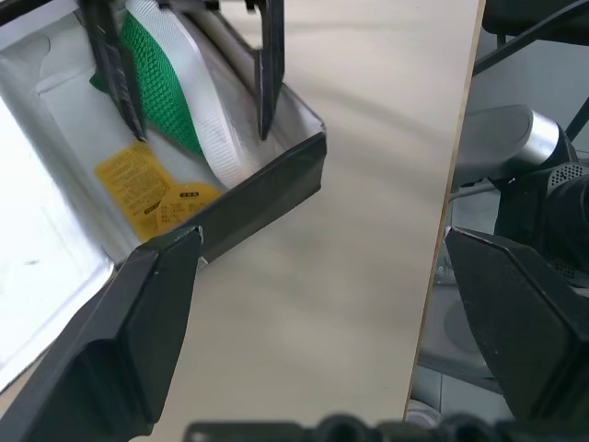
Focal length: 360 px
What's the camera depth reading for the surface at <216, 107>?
about 7.3 in
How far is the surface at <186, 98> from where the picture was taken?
about 7.7 in
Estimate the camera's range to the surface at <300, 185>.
about 8.0 in
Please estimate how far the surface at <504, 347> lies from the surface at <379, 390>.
about 5.1 in
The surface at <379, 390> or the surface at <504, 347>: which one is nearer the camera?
the surface at <504, 347>
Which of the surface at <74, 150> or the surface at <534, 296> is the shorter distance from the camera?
the surface at <534, 296>
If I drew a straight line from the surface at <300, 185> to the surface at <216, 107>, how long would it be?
about 2.4 in
